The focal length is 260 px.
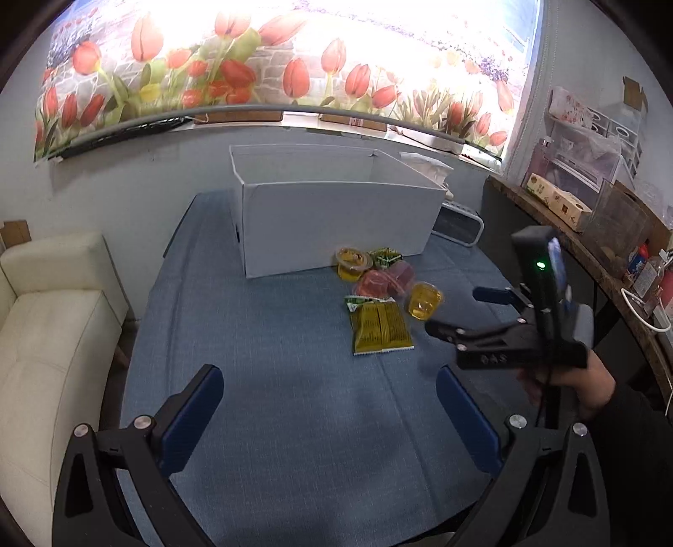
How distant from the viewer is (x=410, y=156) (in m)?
0.450

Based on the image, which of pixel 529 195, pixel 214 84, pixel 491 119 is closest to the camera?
pixel 214 84

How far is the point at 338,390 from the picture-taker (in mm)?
220

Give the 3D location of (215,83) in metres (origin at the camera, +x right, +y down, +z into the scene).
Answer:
(-0.245, -0.440, 0.373)

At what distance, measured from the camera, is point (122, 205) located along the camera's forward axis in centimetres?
51.0

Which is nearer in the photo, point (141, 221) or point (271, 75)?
point (271, 75)

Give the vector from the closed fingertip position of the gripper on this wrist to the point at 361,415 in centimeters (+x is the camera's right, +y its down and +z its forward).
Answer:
(2.6, 7.3, 7.4)

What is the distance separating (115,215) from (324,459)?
0.781 metres

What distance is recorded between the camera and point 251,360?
8.95 inches

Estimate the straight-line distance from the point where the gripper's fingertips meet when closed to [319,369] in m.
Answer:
0.110

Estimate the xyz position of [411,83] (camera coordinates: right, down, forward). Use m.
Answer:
(0.201, -0.526, 0.478)

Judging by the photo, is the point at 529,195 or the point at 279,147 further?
the point at 529,195

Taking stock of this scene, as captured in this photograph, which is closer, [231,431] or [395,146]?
[231,431]

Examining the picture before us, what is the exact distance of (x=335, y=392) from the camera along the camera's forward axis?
0.715 ft

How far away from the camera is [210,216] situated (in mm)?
400

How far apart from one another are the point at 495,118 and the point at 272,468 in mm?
1017

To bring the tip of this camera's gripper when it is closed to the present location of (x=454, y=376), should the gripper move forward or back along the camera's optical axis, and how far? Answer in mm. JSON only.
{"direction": "back", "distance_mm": 36}

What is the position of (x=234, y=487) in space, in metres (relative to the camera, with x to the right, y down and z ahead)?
(-0.072, 0.146, 0.141)

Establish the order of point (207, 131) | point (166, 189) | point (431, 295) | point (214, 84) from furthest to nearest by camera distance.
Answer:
point (166, 189), point (207, 131), point (214, 84), point (431, 295)

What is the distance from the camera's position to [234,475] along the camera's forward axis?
14.9 centimetres

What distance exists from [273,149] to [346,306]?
0.966ft

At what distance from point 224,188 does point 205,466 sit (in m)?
0.607

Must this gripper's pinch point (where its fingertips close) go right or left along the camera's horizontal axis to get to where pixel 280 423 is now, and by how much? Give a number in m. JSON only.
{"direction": "left", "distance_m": 0.042}

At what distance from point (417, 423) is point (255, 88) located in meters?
0.641

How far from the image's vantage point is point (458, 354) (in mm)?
187

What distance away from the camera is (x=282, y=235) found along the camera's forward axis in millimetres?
282

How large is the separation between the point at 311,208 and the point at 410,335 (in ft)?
0.588
